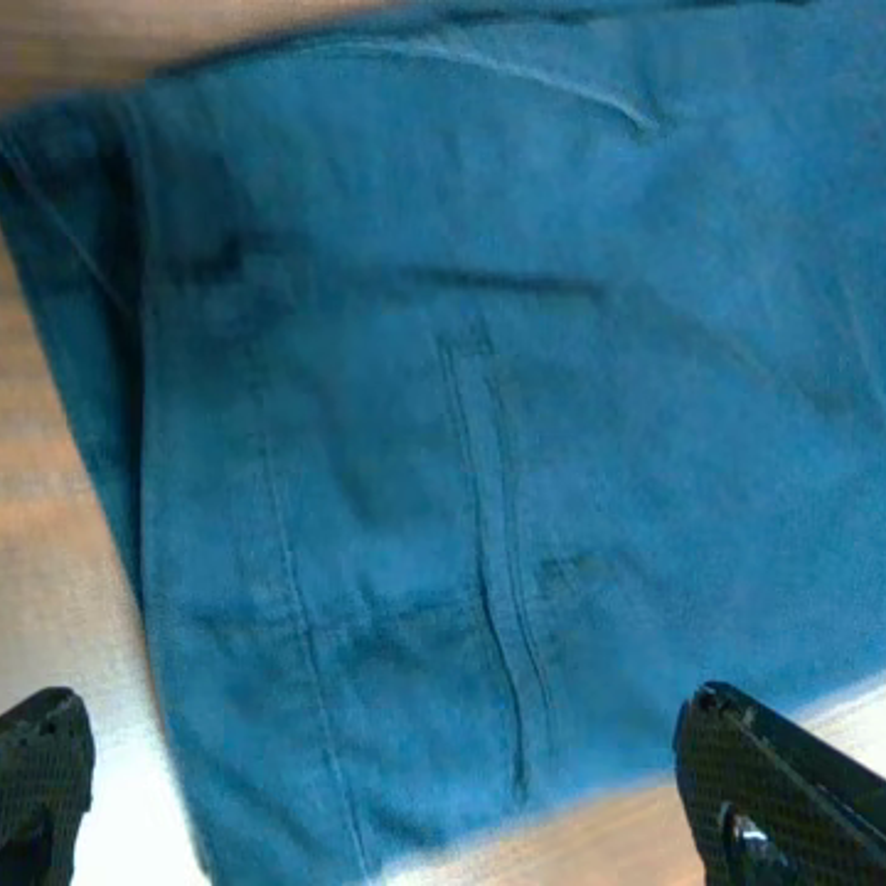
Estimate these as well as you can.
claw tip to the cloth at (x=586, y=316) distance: 0.204 meters.
